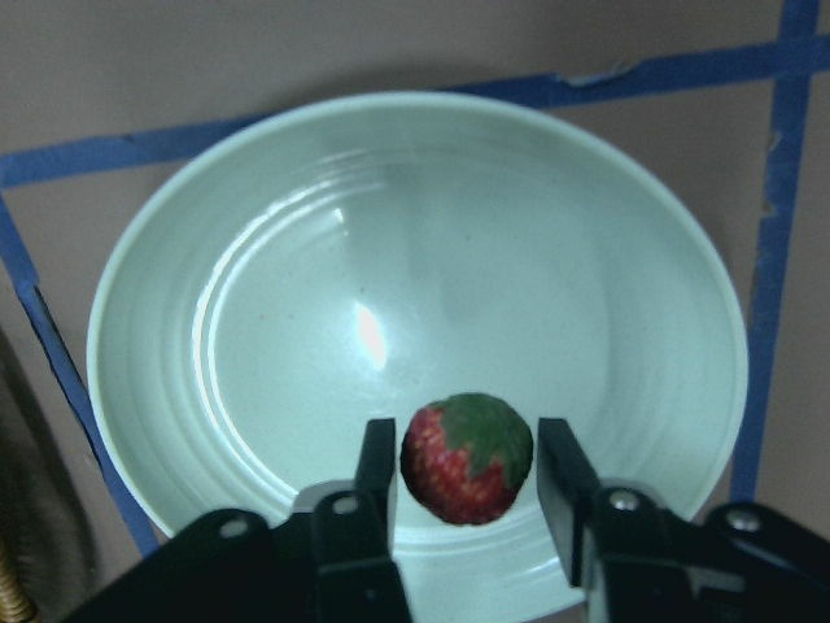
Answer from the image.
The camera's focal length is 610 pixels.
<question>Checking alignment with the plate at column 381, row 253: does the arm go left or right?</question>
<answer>left</answer>
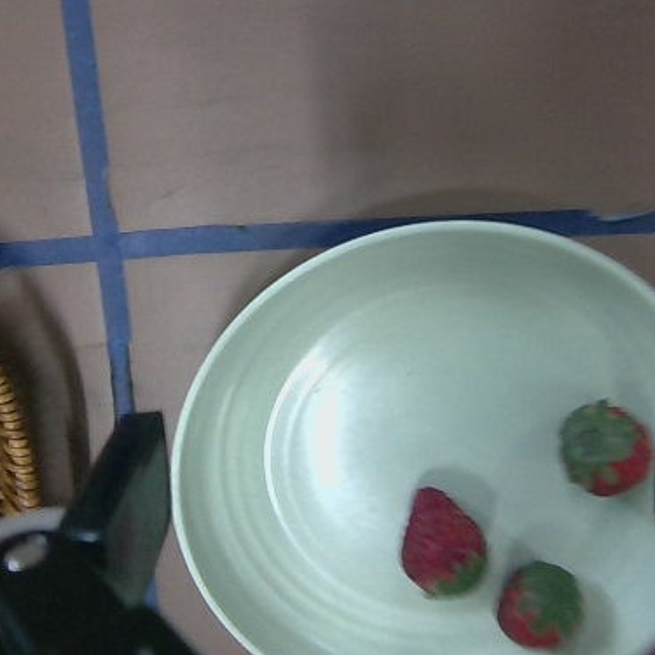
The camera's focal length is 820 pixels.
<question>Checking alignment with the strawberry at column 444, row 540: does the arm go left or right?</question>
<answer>right</answer>
